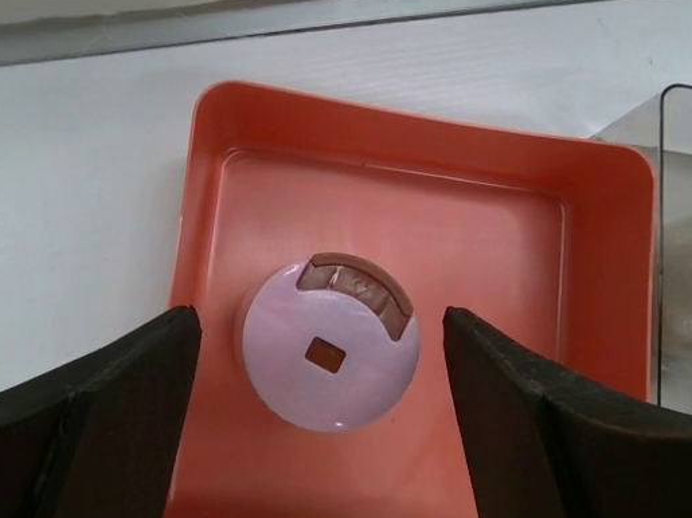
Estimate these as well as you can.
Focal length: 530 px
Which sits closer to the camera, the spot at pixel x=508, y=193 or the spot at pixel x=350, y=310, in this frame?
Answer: the spot at pixel x=350, y=310
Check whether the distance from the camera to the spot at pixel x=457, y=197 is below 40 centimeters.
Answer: yes
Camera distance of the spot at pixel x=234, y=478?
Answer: 22.4 centimeters
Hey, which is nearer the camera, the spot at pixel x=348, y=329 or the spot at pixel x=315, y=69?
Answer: the spot at pixel x=348, y=329
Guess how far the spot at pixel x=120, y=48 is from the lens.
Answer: 25.0 centimeters
